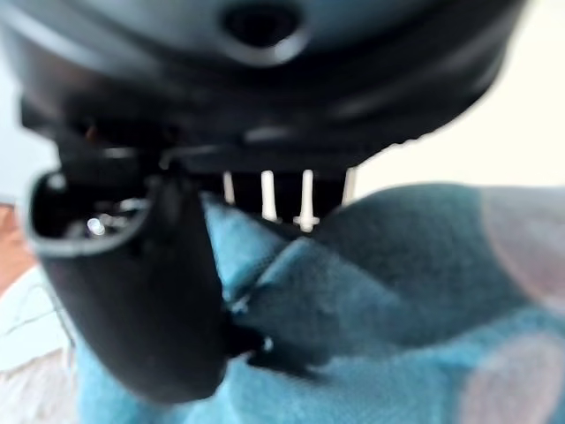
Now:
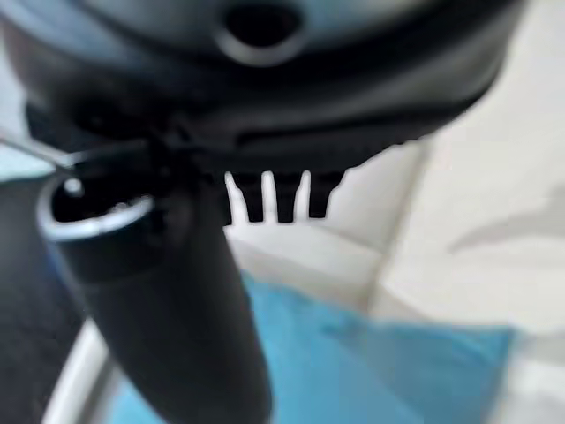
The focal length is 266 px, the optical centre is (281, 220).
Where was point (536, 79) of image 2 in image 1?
hidden
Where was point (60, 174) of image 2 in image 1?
on the gripper
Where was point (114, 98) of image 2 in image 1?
on the gripper
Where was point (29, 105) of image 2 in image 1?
on the gripper
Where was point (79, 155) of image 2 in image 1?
on the gripper
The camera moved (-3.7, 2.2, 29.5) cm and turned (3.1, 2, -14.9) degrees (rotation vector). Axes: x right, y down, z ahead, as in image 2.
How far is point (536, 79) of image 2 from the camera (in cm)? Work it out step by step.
Same point in image 1: hidden, so can't triangulate
Depth by eye: about 34.9 cm
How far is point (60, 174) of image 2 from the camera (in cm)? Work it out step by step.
Same point in image 1: it moves with the camera, so can't triangulate
Depth by eye: about 6.0 cm
